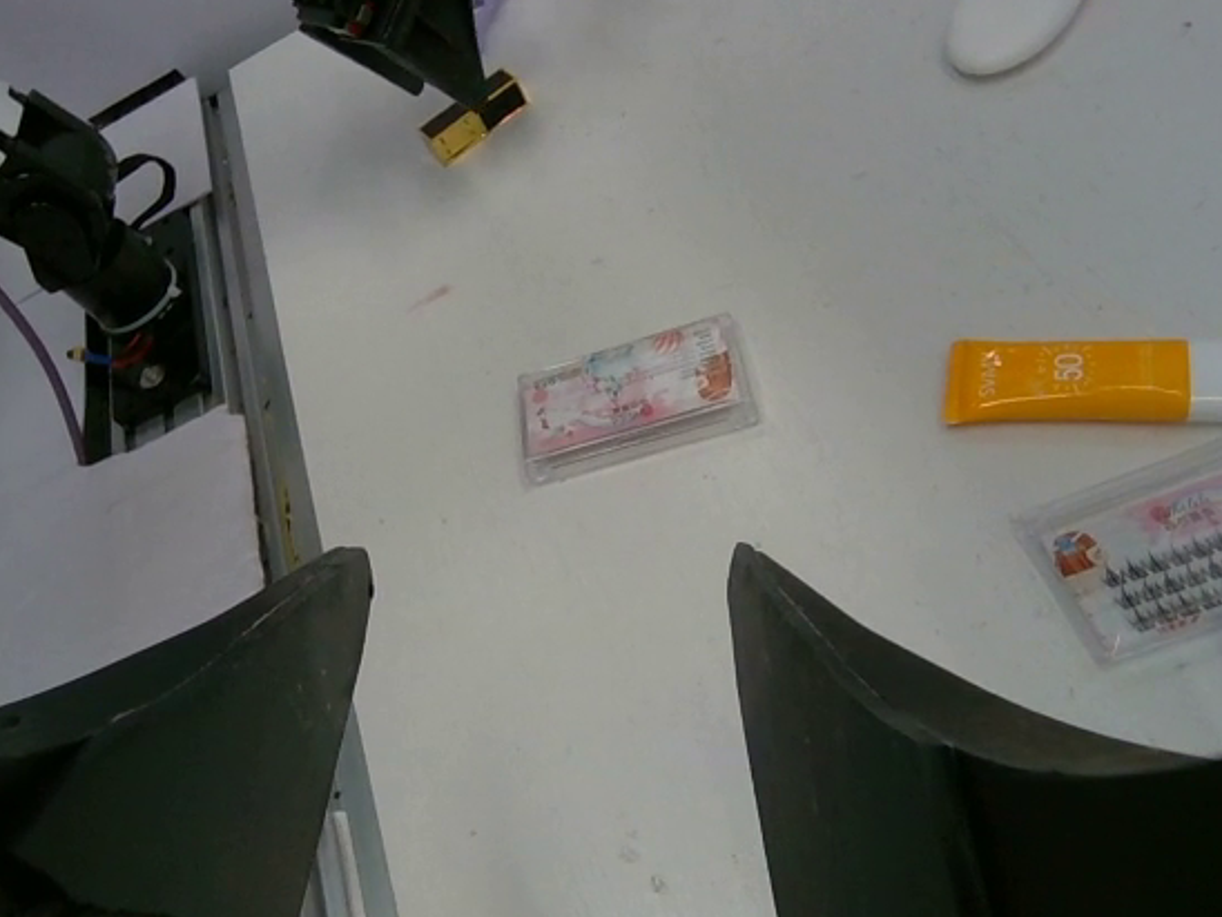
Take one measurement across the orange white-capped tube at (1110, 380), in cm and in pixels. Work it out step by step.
Physical span ≈ 3.3 cm
Opposite edges: (1110, 342), (1110, 420)
Span in pixels = 420 - 342 = 78 px
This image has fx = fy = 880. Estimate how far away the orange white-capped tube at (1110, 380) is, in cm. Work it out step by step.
Distance = focal length * physical span / span in pixels = 880 * 3.3 / 78 = 37.2 cm
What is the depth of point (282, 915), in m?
0.110
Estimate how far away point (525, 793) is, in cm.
36.6
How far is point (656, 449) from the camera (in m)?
0.428
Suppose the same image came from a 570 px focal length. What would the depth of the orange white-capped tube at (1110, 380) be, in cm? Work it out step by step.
Distance = focal length * physical span / span in pixels = 570 * 3.3 / 78 = 24.1 cm
